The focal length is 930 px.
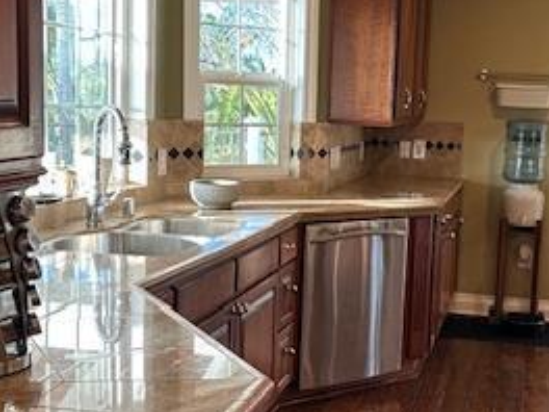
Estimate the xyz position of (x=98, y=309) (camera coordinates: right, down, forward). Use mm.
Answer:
(-400, 238, 2176)

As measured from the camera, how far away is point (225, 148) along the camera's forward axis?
14.9 ft

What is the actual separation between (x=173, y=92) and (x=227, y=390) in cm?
280

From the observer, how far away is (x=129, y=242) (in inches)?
133

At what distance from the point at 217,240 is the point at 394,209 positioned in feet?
4.29

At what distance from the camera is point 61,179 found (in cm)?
347

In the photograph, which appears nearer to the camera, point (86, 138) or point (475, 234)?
point (86, 138)

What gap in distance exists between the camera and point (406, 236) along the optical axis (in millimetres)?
4410

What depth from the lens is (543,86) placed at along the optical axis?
5431 millimetres

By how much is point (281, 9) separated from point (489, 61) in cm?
160

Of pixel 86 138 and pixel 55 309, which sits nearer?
pixel 55 309

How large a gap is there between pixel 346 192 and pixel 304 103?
1.74ft

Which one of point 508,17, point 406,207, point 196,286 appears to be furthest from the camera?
point 508,17

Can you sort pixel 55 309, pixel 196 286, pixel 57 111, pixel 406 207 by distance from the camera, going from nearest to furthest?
pixel 55 309, pixel 196 286, pixel 57 111, pixel 406 207

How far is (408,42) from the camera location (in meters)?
4.89

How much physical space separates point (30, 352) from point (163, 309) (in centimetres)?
45

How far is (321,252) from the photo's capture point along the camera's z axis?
4070mm

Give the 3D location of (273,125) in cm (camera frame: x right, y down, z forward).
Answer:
(0, -40, 469)

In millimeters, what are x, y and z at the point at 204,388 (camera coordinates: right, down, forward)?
(-117, 313, 1601)

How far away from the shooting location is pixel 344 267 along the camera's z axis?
4160mm

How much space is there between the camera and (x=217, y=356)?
5.89 feet

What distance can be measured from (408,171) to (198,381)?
4.35 m

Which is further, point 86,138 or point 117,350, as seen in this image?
point 86,138
